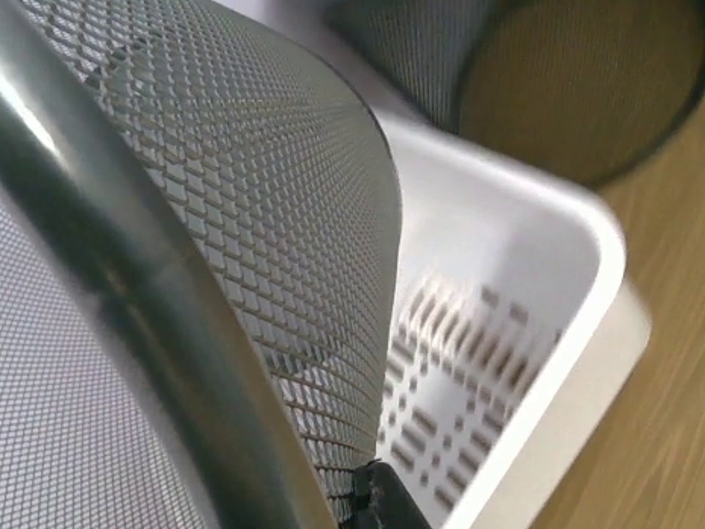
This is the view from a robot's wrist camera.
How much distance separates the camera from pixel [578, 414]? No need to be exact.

15 inches

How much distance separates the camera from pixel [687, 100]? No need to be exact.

18 inches

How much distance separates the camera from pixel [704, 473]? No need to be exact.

15 inches

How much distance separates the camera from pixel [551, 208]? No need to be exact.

13 inches

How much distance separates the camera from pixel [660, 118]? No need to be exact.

19 inches

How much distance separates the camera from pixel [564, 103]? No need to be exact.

21 inches

